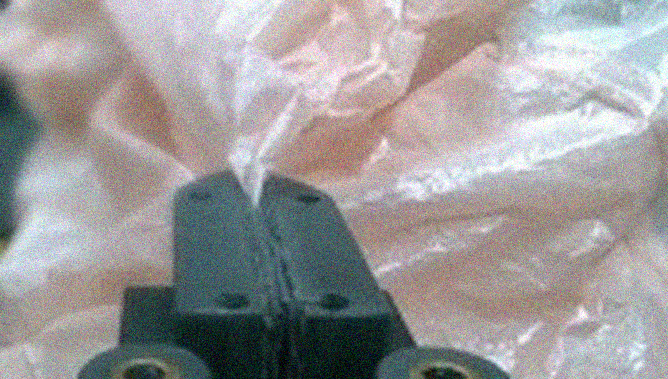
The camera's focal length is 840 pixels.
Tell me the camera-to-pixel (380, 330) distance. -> approx. 8.5 cm
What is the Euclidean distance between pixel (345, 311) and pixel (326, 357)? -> approx. 0.5 cm
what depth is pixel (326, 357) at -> approx. 8.4 cm
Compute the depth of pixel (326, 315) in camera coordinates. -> approx. 8.3 cm
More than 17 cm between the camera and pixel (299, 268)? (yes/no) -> no
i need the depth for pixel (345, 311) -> approx. 8.4 cm
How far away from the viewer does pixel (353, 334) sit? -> approx. 8.4 cm
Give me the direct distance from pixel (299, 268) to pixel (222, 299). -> approx. 1.0 cm
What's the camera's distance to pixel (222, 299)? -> approx. 8.6 cm
